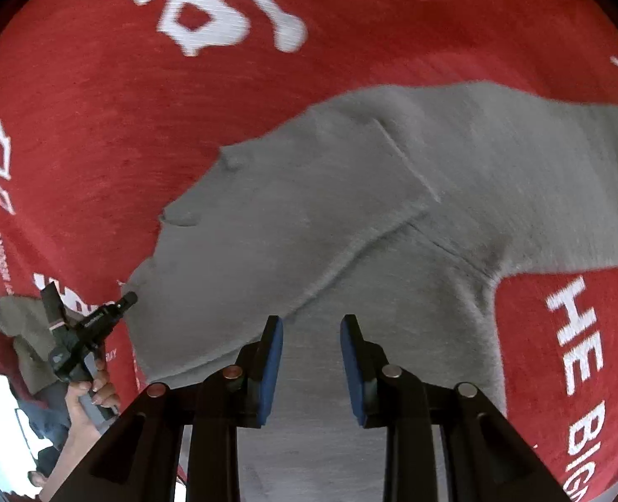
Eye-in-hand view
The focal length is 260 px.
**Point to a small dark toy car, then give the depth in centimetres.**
I can't find the small dark toy car in this picture.

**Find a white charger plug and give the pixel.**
I don't see any white charger plug in this image.

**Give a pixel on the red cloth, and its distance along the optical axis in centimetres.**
(107,141), 17.8 cm

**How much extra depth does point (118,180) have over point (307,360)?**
By about 7.2 cm.

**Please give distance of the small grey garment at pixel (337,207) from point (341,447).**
Straight line: 15.4 cm.

